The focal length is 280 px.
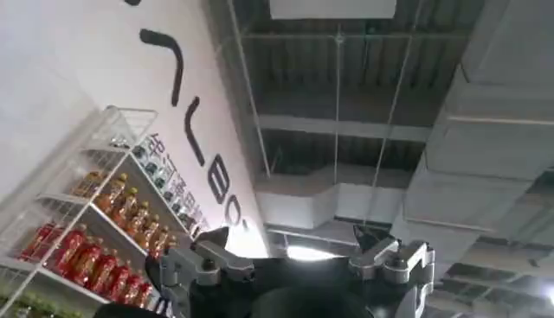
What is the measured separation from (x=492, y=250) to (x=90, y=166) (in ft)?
4.785

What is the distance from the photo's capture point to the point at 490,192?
2.508 ft

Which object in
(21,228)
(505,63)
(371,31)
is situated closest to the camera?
(21,228)

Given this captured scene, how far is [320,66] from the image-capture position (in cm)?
95.3

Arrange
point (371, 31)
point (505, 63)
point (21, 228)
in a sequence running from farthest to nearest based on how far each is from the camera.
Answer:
1. point (371, 31)
2. point (505, 63)
3. point (21, 228)

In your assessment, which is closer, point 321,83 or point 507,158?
point 507,158

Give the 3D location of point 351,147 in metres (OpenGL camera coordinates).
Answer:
(0.318, 0.040, -1.090)

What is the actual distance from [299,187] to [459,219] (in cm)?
53.8

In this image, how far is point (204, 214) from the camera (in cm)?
67.1

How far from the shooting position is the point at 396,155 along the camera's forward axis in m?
1.060

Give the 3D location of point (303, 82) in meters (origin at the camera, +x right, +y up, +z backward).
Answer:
(0.124, 0.272, -1.019)

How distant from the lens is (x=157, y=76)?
1.558 ft

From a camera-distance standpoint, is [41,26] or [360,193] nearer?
[41,26]

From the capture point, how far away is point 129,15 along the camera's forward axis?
40.2cm

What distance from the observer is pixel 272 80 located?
1.029 meters

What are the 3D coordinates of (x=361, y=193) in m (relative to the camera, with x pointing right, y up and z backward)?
(0.359, -0.142, -1.091)

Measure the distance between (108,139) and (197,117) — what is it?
27.8 cm

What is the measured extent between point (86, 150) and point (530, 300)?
69.97 inches

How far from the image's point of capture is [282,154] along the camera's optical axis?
1.179 m

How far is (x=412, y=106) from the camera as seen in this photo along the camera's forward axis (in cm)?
91.2

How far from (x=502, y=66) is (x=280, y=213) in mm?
834

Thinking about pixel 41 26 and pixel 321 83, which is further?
pixel 321 83

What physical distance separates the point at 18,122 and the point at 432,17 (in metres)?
0.972
